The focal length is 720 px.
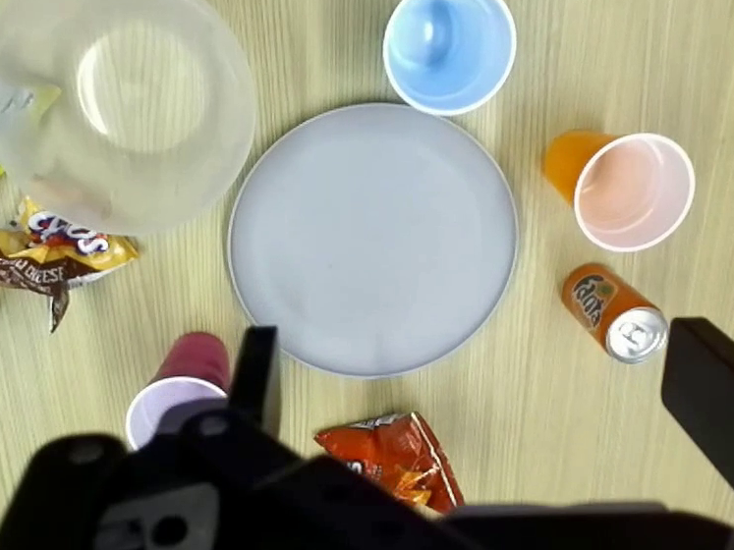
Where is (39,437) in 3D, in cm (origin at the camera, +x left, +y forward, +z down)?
(32.6, 70.3, 16.2)

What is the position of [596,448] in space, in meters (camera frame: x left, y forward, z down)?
(-0.243, 0.774, 0.184)

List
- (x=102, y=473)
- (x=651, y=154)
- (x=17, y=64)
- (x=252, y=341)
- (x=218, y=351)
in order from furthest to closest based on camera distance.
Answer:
(x=218, y=351) > (x=651, y=154) > (x=17, y=64) > (x=252, y=341) > (x=102, y=473)

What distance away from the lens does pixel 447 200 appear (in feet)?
2.148

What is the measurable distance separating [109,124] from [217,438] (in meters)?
0.549

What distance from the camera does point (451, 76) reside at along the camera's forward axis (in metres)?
0.588

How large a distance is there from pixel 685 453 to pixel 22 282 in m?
0.687

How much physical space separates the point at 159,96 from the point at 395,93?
199mm

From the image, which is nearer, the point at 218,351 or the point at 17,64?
the point at 17,64

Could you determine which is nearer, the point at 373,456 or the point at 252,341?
the point at 252,341

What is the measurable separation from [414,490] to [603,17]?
1.558 feet

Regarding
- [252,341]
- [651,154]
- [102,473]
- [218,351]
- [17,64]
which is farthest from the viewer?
[218,351]

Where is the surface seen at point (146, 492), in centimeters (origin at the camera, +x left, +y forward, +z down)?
(3.4, 10.9, 3.3)

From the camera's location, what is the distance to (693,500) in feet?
2.673

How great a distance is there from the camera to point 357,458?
72.2cm

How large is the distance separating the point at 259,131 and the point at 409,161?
0.133 metres

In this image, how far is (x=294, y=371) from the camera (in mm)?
703

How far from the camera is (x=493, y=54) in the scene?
1.794 ft

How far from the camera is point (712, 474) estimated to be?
80.4 centimetres

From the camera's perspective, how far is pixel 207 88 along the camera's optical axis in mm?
598

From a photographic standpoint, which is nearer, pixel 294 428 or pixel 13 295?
pixel 13 295

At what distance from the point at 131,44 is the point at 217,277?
213 millimetres

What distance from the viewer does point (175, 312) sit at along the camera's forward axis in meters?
0.669
